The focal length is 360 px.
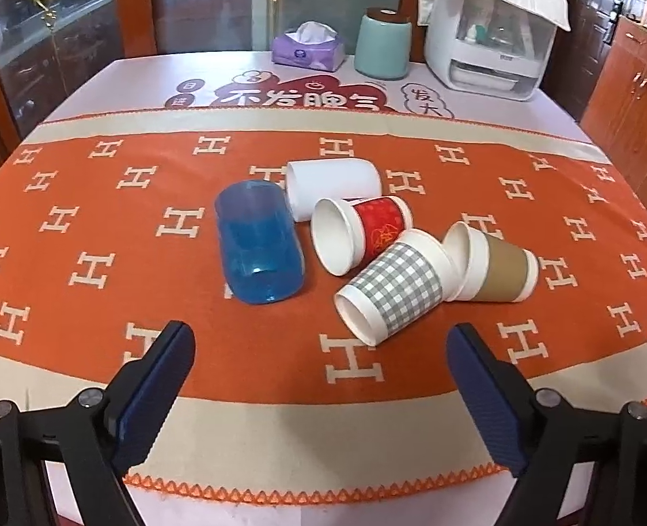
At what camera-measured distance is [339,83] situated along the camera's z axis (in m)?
0.622

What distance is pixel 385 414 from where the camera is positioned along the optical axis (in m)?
0.266

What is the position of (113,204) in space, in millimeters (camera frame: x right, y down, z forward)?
(-261, -66, 380)

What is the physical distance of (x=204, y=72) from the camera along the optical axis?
2.062ft

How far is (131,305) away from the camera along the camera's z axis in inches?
11.97

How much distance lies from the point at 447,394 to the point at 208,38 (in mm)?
887

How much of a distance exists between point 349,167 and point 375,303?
0.165 meters

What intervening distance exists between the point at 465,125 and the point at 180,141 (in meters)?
0.477

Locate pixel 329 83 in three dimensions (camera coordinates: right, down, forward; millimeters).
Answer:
(13, -342, 619)

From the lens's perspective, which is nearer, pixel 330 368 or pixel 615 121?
pixel 330 368

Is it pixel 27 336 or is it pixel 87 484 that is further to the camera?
pixel 27 336

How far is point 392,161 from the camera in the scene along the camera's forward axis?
469 millimetres

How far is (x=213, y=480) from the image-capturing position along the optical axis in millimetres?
221

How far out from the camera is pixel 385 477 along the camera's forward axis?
0.763ft

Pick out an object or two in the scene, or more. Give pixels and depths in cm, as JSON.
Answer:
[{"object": "white cup", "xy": [334, 185], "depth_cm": 35.2}, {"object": "brown cup", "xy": [495, 265], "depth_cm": 28.9}, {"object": "red cup", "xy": [363, 231], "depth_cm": 30.6}, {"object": "desk", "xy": [273, 438], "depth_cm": 24.8}, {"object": "grey checked cup", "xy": [397, 288], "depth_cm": 27.1}, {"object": "blue plastic cup", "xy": [259, 251], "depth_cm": 29.2}]

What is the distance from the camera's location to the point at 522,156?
0.514 m

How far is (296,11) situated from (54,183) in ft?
2.169

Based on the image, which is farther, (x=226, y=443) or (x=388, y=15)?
(x=388, y=15)
